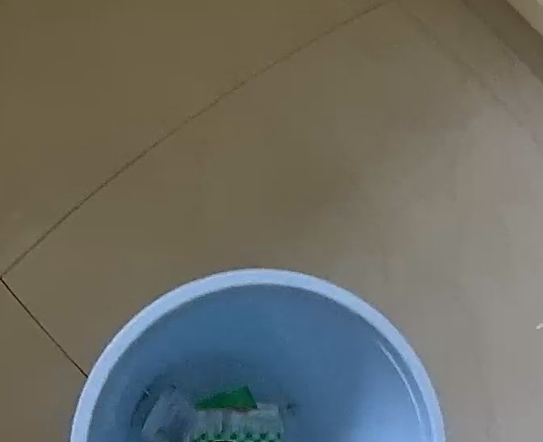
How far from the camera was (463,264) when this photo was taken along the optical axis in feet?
2.188

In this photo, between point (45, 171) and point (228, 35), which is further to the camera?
point (228, 35)

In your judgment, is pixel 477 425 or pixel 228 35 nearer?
pixel 477 425

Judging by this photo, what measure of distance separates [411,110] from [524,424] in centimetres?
48.3

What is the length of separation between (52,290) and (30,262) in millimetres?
43

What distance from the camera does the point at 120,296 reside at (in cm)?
53.9

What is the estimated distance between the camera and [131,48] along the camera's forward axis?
679mm

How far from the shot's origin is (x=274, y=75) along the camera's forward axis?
0.712 meters

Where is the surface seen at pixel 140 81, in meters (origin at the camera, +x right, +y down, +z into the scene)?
(-0.175, -0.192, 0.662)

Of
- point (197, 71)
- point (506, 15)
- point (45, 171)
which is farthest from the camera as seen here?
point (506, 15)

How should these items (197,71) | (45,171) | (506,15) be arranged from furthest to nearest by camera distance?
1. (506,15)
2. (197,71)
3. (45,171)

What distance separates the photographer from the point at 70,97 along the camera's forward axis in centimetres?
62.6

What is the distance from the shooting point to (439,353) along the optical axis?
60.7cm

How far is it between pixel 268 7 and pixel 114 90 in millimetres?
281

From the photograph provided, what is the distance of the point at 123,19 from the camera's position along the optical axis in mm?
695

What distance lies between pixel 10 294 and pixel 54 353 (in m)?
0.083

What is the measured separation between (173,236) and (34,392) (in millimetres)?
232

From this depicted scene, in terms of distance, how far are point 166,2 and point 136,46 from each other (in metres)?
0.103

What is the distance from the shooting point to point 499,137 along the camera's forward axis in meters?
0.780

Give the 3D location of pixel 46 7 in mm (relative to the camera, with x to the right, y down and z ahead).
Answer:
(-330, -333, 670)

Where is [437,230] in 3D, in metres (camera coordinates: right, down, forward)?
(0.223, 0.008, 0.676)

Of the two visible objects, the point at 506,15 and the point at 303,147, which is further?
the point at 506,15

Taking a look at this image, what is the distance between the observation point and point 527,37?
35.29 inches
